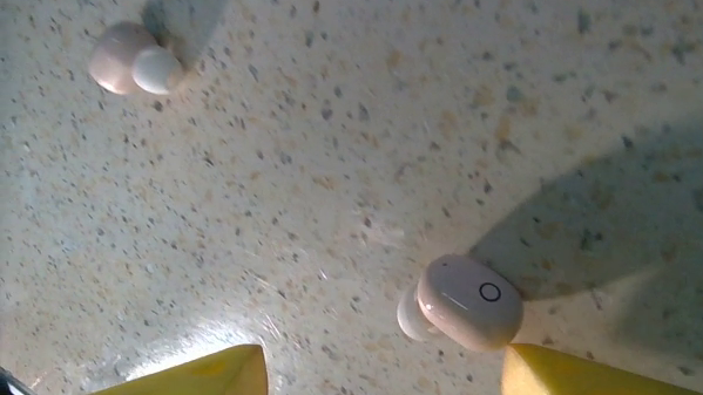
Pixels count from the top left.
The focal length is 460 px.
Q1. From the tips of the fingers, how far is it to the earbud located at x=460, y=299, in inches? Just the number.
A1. 0.8

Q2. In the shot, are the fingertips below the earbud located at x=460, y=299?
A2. yes

